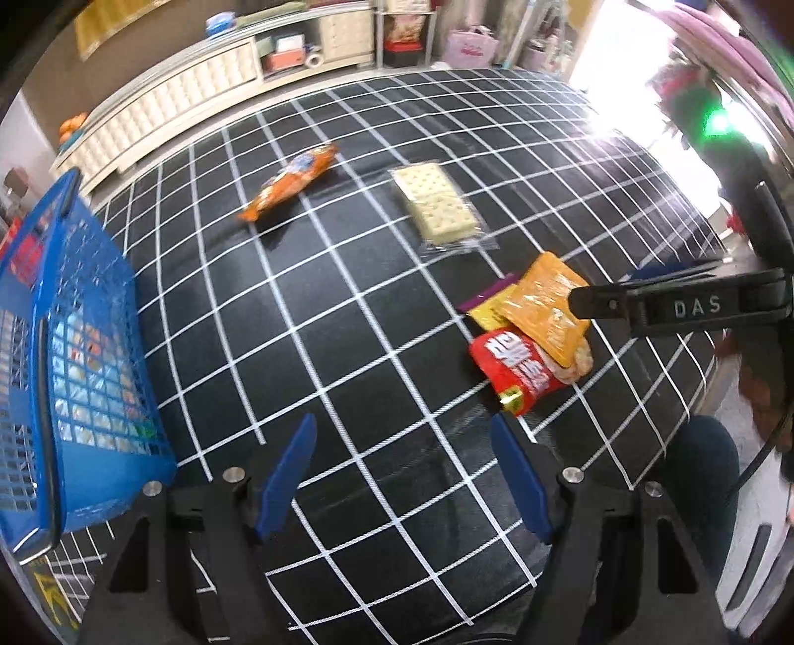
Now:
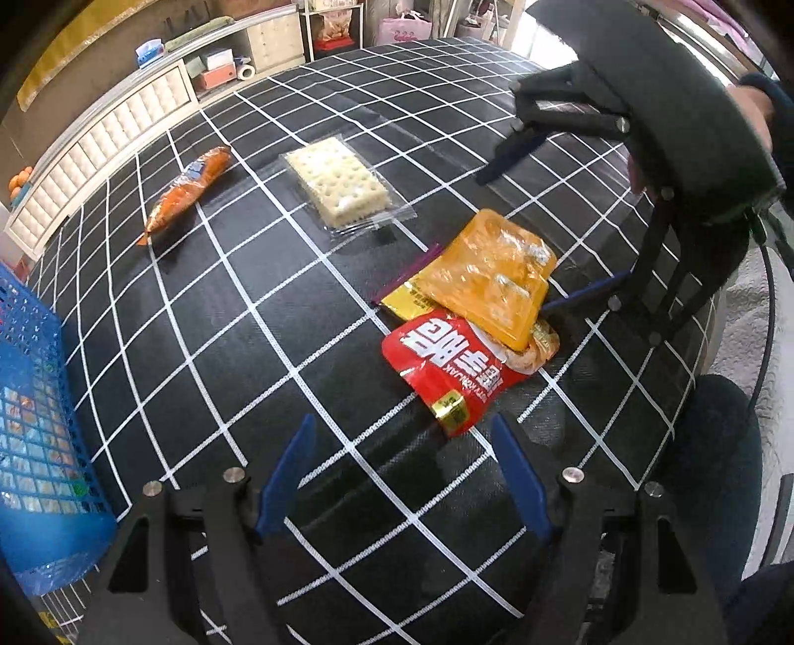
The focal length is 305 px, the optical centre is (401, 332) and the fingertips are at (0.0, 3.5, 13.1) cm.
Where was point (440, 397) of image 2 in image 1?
[506, 389]
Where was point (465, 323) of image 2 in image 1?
[530, 340]
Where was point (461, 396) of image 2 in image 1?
[520, 391]
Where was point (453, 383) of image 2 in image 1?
[516, 380]
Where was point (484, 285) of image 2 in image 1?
[545, 314]
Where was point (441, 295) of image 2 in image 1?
[514, 316]
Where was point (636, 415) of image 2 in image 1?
[638, 430]
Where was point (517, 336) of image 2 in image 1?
[564, 355]
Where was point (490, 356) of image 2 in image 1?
[544, 366]
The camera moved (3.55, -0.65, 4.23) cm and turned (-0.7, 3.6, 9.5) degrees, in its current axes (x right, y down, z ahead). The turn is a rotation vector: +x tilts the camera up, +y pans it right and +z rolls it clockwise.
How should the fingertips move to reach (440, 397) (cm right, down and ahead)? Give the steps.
Match in image 1: (506, 389)
Lens distortion: too large to triangulate
Estimated depth ~ 12.5 cm
Right of the camera = (x - centre x) * depth / focal length = (440 - 401) * 12.5 / 305 = 1.6 cm
Down from the camera = (y - centre y) * depth / focal length = (397 - 332) * 12.5 / 305 = 2.7 cm
Offset = (right, down, depth) - fingertips = (1.6, 2.7, 12.5) - (0.0, 3.5, 13.1) = (1.6, -0.8, -0.6) cm
Would closing now pinch that exact spot? yes
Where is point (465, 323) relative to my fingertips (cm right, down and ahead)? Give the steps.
Match in image 1: (530, 340)
Lens distortion: too large to triangulate
Estimated depth ~ 13.8 cm
Right of the camera = (x - centre x) * depth / focal length = (465 - 401) * 13.8 / 305 = 2.9 cm
Down from the camera = (y - centre y) * depth / focal length = (323 - 332) * 13.8 / 305 = -0.4 cm
Offset = (right, down, depth) - fingertips = (2.9, -0.4, 13.8) - (0.0, 3.5, 13.1) = (2.9, -3.9, 0.7) cm
Would closing now pinch that exact spot? no
